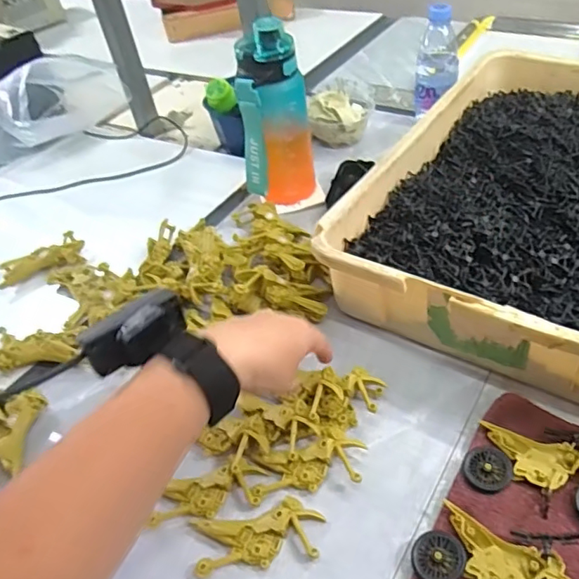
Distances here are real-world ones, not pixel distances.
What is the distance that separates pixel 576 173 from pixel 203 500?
51.6 cm

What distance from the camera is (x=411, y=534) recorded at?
401 millimetres

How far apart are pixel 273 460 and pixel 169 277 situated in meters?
0.266

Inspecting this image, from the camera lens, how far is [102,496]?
303mm

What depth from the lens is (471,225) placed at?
0.549 meters

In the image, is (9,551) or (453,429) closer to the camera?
(9,551)

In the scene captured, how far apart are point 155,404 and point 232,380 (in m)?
0.048

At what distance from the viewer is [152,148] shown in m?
0.913

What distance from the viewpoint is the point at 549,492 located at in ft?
1.288

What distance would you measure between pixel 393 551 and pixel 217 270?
347 mm

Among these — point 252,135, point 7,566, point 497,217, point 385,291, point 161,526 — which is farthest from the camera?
point 252,135

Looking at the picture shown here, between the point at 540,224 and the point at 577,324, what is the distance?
5.29 inches

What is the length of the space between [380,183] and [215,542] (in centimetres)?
39.7

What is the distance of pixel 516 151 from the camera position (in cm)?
62.7

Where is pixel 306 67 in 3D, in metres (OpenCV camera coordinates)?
(0.036, -0.430, 1.068)

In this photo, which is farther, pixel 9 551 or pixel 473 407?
pixel 473 407

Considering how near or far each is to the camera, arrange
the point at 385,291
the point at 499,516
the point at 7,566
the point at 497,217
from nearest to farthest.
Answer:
1. the point at 7,566
2. the point at 499,516
3. the point at 385,291
4. the point at 497,217

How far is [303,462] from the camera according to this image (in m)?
0.447

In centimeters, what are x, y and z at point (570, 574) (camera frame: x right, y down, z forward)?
(19.8, 20.0, 35.4)

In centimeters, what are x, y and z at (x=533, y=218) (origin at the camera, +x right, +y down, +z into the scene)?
(26.5, -7.7, 56.5)

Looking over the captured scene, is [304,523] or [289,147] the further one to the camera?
[289,147]

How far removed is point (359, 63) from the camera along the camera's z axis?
1.046 metres

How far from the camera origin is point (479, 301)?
0.437 m
